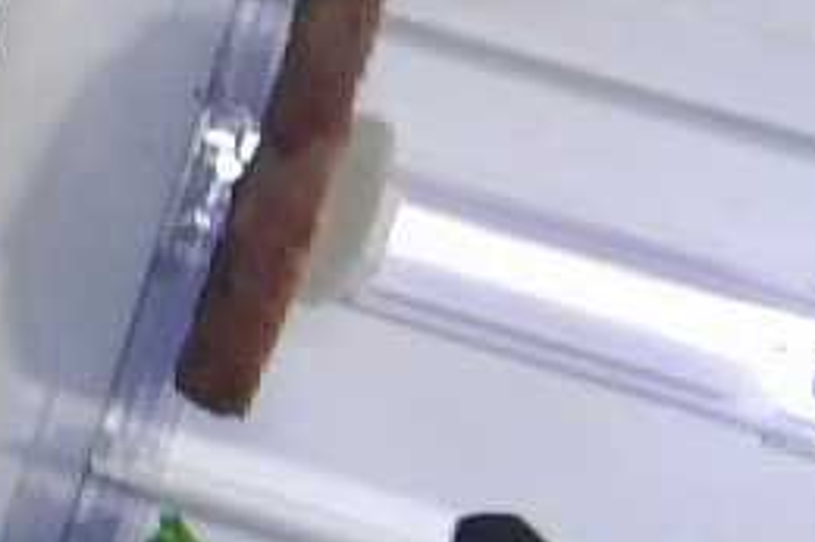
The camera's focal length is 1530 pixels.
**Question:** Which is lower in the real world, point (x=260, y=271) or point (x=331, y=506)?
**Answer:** point (x=331, y=506)

